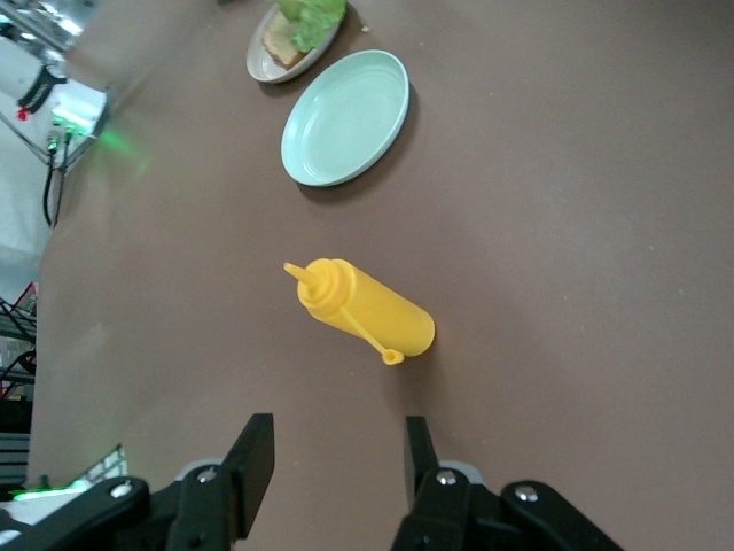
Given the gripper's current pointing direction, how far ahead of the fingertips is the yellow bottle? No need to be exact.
16 cm.
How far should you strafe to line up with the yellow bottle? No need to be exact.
Left by 1 cm.
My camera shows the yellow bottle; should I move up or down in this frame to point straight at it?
Up.
